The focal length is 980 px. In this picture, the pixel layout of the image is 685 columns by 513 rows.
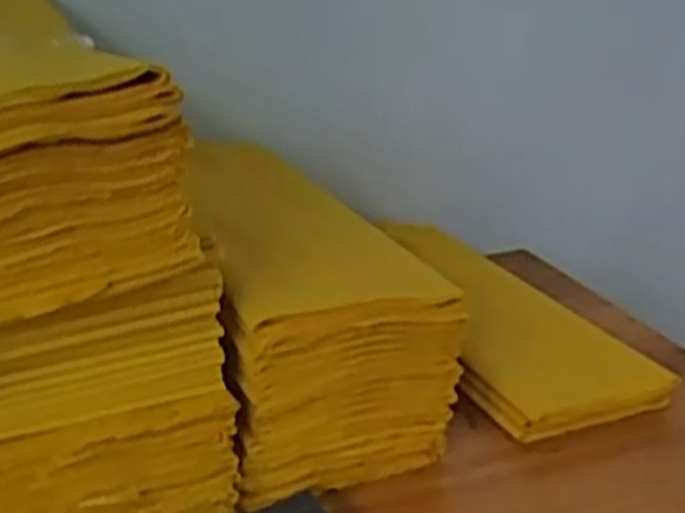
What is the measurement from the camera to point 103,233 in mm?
449

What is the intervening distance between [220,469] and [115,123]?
210 mm

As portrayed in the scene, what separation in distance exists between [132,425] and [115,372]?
29 mm

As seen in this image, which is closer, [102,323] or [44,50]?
[102,323]

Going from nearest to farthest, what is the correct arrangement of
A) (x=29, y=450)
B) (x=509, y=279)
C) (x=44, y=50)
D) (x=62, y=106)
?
(x=62, y=106), (x=29, y=450), (x=44, y=50), (x=509, y=279)

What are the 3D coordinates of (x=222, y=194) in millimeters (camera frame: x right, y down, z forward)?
(-78, -41, 635)

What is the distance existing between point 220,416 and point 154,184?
14.2cm

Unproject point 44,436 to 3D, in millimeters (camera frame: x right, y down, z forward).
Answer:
(-151, 92, 486)

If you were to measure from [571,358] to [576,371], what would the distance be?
0.044 feet

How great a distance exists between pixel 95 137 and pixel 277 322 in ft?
0.496

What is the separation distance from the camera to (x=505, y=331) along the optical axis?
2.655ft

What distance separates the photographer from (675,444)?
642mm

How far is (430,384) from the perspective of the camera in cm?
58.7

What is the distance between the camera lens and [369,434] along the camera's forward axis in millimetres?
581

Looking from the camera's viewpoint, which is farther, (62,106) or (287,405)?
(287,405)

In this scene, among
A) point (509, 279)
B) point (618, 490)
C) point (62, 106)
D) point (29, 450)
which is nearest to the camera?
point (62, 106)

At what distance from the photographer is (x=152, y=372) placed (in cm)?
51.1

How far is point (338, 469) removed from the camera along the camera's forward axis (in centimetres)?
57.9

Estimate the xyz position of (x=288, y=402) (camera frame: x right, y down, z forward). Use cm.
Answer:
(-3.0, 8.2, 54.6)

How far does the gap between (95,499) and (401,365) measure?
0.616 ft

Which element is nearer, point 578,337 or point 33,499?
point 33,499

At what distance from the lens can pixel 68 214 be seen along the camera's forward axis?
1.428 ft

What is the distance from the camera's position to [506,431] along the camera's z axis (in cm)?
64.1
